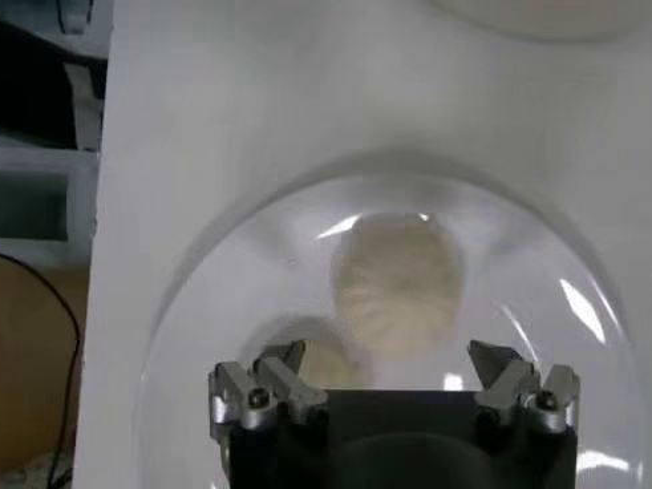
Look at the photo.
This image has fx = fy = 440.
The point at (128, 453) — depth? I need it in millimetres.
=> Roughly 297 mm.
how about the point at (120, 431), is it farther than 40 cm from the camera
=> No.
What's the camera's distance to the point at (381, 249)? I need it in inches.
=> Roughly 10.6 in.
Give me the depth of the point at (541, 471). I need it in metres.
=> Roughly 0.122 m.
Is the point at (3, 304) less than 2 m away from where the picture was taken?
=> Yes.
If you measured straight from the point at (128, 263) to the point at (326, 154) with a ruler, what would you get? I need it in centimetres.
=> Roughly 15.2 cm.
